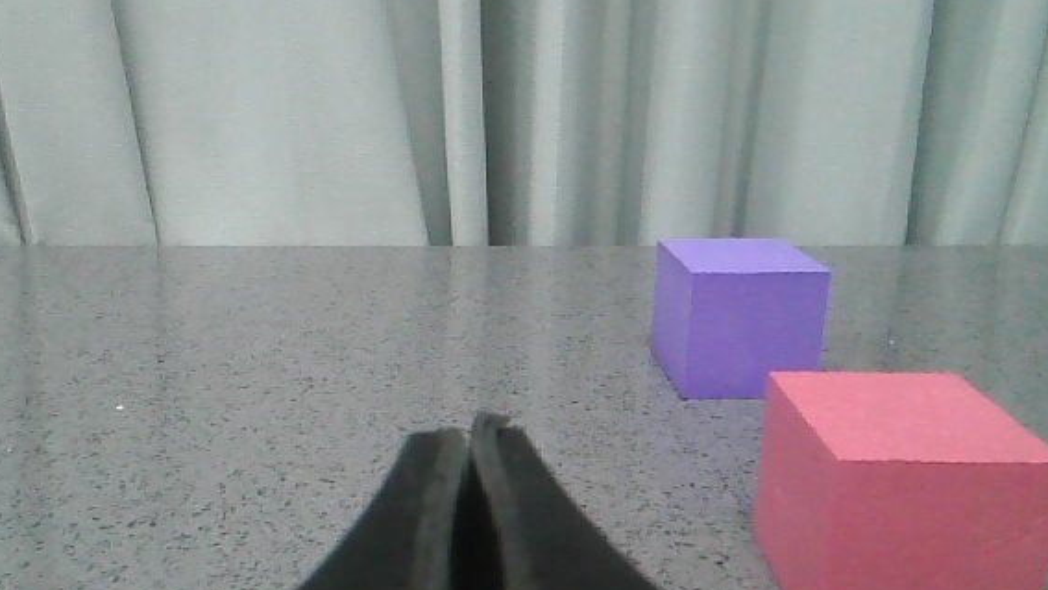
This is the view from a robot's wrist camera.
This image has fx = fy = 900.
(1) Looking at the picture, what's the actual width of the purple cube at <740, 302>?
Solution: Something like 3.2 inches.
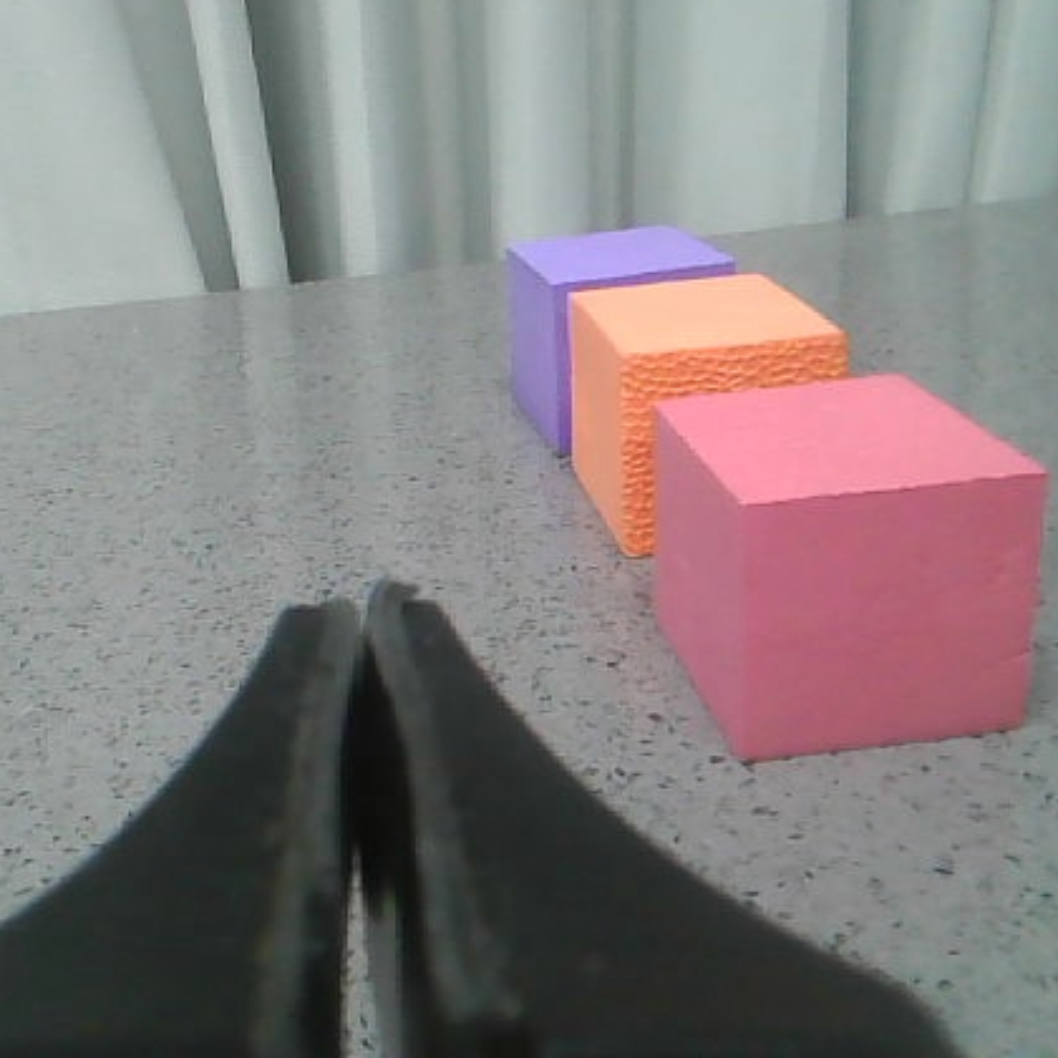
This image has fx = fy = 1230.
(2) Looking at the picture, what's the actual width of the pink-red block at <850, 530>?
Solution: Something like 3.3 inches.
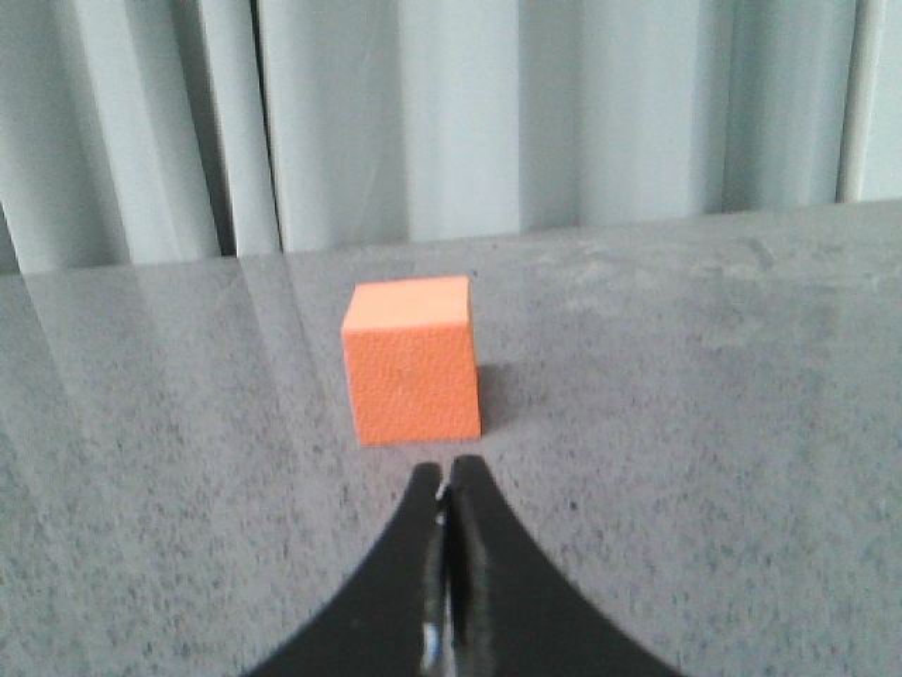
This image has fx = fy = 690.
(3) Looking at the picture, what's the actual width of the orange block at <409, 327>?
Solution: Something like 2.3 inches.
